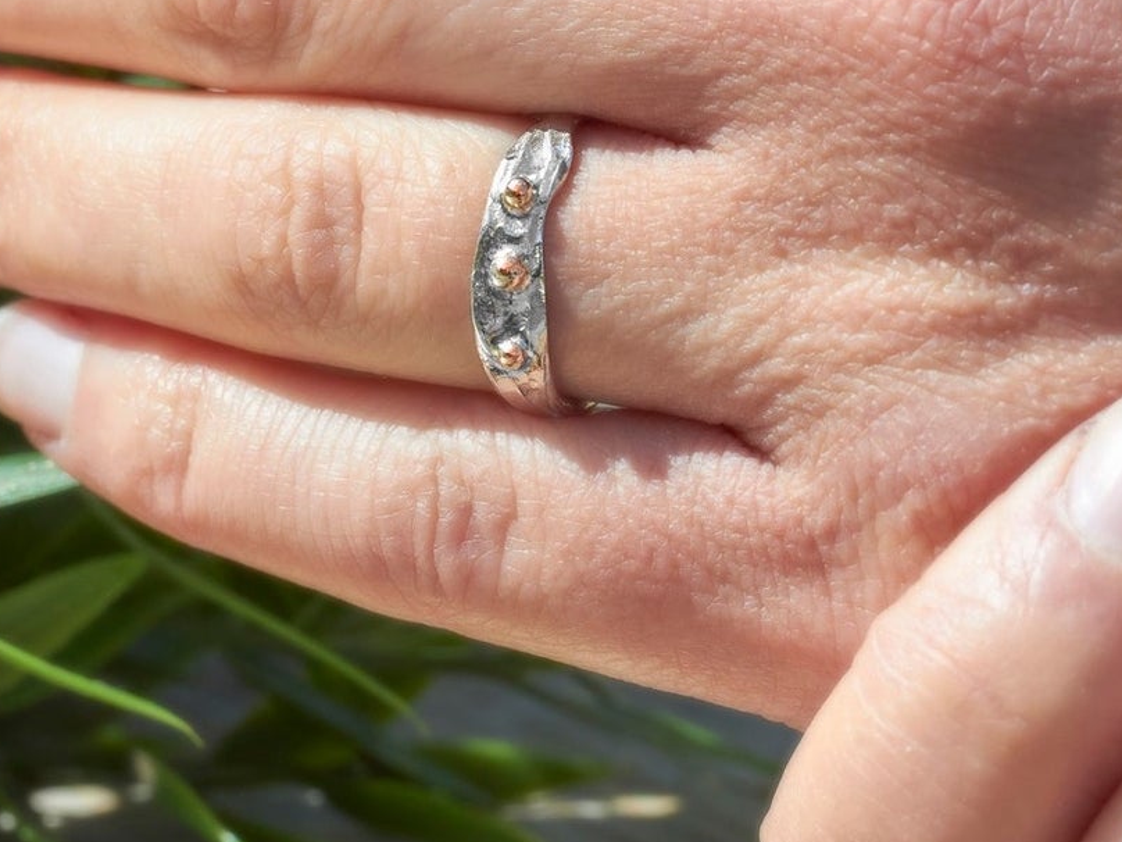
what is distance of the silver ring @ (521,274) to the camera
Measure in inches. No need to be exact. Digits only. 11
